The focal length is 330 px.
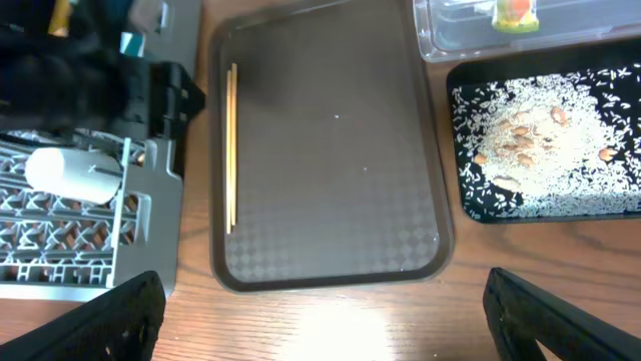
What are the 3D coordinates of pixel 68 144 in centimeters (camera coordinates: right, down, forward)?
(-35.4, -4.8, 45.8)

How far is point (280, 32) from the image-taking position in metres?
0.486

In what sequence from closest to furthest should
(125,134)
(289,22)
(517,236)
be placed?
(125,134), (517,236), (289,22)

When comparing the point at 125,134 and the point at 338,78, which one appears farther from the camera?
the point at 338,78

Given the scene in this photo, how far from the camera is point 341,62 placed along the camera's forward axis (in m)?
0.452

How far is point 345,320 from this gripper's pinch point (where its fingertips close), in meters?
0.319

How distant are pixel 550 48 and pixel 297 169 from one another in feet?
1.097

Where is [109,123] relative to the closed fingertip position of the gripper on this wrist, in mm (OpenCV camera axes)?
(-171, -80, 170)

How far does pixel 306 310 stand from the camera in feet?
1.297

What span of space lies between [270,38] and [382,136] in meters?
0.231

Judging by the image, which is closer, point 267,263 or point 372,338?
point 372,338

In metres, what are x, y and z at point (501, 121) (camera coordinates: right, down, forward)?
(0.218, -0.068, 0.383)

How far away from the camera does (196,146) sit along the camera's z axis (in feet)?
1.574

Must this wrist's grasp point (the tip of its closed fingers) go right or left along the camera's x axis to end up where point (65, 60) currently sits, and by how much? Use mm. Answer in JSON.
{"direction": "left", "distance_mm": 175}

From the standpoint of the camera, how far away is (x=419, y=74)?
0.421 meters

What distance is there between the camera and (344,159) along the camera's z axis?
42.3cm

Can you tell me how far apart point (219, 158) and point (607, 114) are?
0.478 m

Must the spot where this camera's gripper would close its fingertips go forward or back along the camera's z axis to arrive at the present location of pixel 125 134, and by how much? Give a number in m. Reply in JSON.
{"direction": "forward", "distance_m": 0.175}

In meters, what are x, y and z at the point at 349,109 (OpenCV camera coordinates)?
(0.042, -0.092, 0.435)

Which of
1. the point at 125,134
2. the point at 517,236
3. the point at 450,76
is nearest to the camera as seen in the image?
the point at 125,134

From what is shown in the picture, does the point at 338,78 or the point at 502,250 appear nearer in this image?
the point at 502,250

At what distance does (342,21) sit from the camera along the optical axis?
1.524 feet

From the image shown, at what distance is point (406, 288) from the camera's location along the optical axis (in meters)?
0.375

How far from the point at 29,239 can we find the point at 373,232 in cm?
51.5

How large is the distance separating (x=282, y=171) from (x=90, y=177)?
24.8 centimetres

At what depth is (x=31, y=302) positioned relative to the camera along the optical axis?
19.47 inches

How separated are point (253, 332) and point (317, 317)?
0.086 metres
